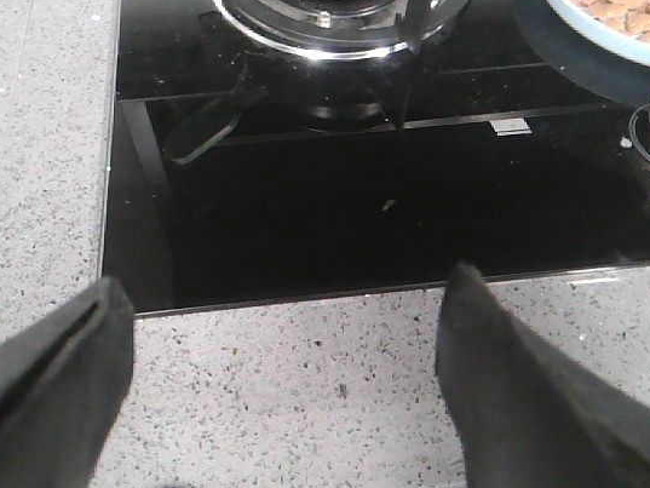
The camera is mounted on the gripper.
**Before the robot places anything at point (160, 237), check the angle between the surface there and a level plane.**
about 0°

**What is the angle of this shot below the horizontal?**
about 61°

